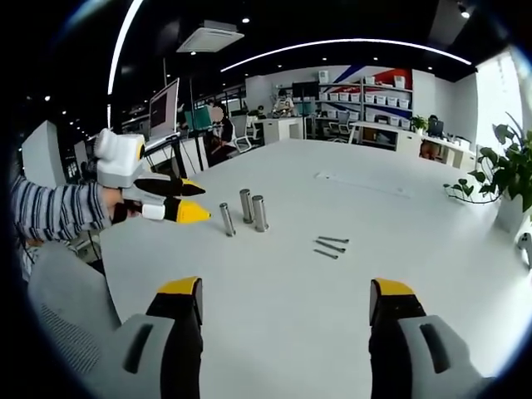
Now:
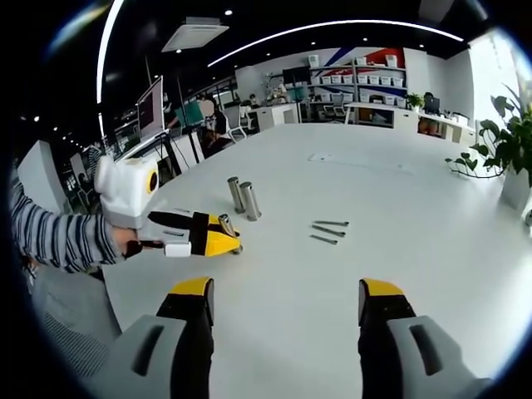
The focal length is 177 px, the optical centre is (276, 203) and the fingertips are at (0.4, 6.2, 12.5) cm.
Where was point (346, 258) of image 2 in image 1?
[346, 272]
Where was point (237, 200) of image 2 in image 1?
[246, 211]
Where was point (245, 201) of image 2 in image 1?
[254, 213]
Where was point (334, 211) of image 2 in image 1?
[336, 228]
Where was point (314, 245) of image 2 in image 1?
[317, 259]
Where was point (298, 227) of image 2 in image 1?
[303, 241]
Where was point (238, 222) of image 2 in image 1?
[245, 232]
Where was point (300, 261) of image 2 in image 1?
[303, 272]
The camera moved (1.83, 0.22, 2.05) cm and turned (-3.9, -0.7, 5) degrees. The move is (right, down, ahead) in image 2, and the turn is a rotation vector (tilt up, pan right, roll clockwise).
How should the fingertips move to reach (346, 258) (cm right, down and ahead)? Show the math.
Same point in image 1: (346, 272)
Lens distortion: too large to triangulate
Depth by eye ≈ 20.4 cm
Right of the camera ≈ 8.8 cm
Down from the camera ≈ 6.9 cm
Offset = (right, down, depth) − fingertips = (8.8, 6.9, 20.4) − (0.4, 6.2, 12.5) = (8.4, 0.7, 7.9) cm
Would closing now pinch that exact spot? no
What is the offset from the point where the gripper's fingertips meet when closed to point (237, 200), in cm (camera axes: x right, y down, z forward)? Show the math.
Same point in image 1: (246, 211)
Lens distortion: small
With the camera's turn undone = (246, 211) rotated by (3.9, 0.7, -5) degrees = (249, 201)
Disparity in x = 249 − 237 = 12 px
Pixels from centre = 249 − 276 = -27 px
Depth = (focal length × move right − pixels from centre × move ahead) / disparity = (177 × 1.83 − (-27) × 2.05) / 12 = (323.91 − (-55.35)) / 12 = 379.26 / 12 = 31.6 cm
Right of the camera ≈ -7.2 cm
Down from the camera ≈ -0.5 cm
Offset = (right, down, depth) − fingertips = (-7.2, -0.5, 31.6) − (0.4, 6.2, 12.5) = (-7.6, -6.7, 19.1) cm
Would closing now pinch that exact spot? no
